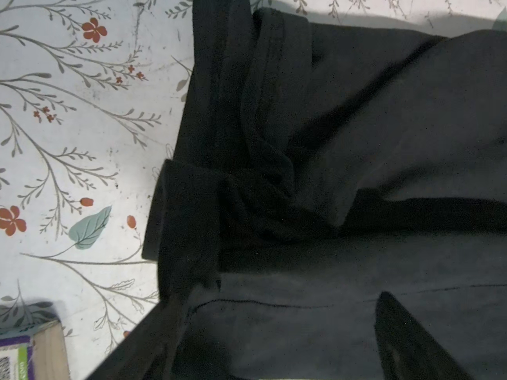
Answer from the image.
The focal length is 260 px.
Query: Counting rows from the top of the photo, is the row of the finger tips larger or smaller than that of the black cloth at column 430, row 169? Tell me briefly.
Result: The row number is larger for the finger tips.
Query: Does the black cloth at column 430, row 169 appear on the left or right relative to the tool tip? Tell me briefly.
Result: Should be right.
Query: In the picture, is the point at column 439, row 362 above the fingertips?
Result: No.
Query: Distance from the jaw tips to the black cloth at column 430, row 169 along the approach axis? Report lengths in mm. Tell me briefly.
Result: About 81 millimeters, forward only.
